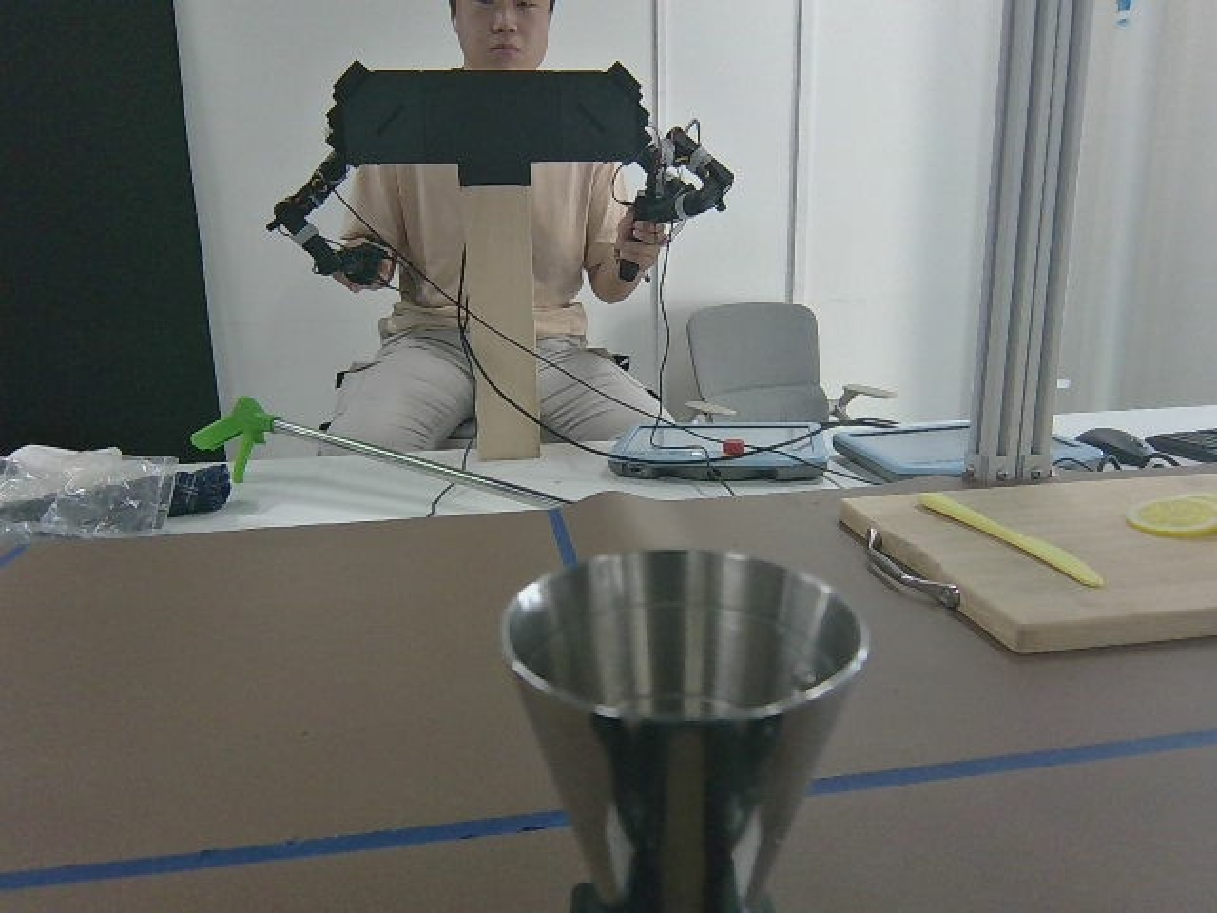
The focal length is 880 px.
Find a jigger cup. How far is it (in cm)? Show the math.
Location: (649, 727)
Edges: (535, 731), (828, 731)
Size in the image = 828 - 535 = 293 px
Actual size ≈ 6.3 cm
Depth = focal length × actual size / size in the image = 880 × 6.3 / 293 = 18.9 cm
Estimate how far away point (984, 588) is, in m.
0.50
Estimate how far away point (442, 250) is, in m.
1.69
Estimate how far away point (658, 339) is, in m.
2.68
